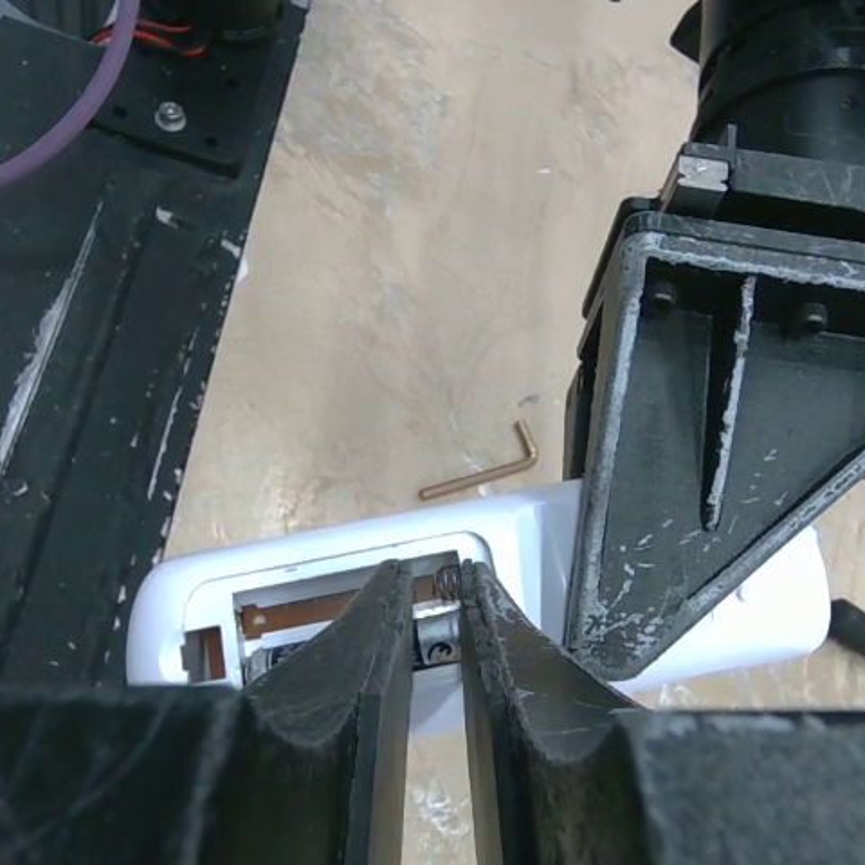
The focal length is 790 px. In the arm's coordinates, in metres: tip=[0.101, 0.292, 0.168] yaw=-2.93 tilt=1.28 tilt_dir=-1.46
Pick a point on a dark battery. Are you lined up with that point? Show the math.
Dark battery: pixel (438, 646)
Going straight down, the gripper lands at: (298, 694)
Offset right in the image ≈ 0.001 m
Offset up in the image ≈ -0.011 m (measured parallel to the ground, though from here the point appears above the landing spot)
Image right, in the arm's axes = (cos(yaw), sin(yaw)) = (cos(-2.93), sin(-2.93)) = (-0.978, -0.210)
Image up, in the arm's axes = (-sin(yaw), cos(yaw)) = (0.210, -0.978)
Move = offset right × image right + offset up × image up = 0.001 × (-0.978, -0.210) + (-0.011) × (0.210, -0.978) = (-0.003, 0.011) m
Target = tip + move = (0.101, 0.292) + (-0.003, 0.011) = (0.098, 0.303) m
Length of the move = √((-0.003)² + 0.011²) = 0.011 m
Lined up (within 0.02 m)? 0.011 < 0.02, so yes
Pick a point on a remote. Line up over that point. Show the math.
Remote: pixel (182, 606)
Going straight down, the gripper lands at: (298, 694)
Offset right in the image ≈ -0.045 m
Offset up in the image ≈ -0.004 m
Image right, in the arm's axes = (cos(yaw), sin(yaw)) = (cos(-2.93), sin(-2.93)) = (-0.978, -0.210)
Image up, in the arm's axes = (-sin(yaw), cos(yaw)) = (0.210, -0.978)
Move = offset right × image right + offset up × image up = -0.045 × (-0.978, -0.210) + (-0.004) × (0.210, -0.978) = (0.043, 0.013) m
Target = tip + move = (0.101, 0.292) + (0.043, 0.013) = (0.144, 0.305) m
Length of the move = √(0.043² + 0.013²) = 0.045 m
Lined up already (within 0.02 m)? 0.045 ≥ 0.02, so no
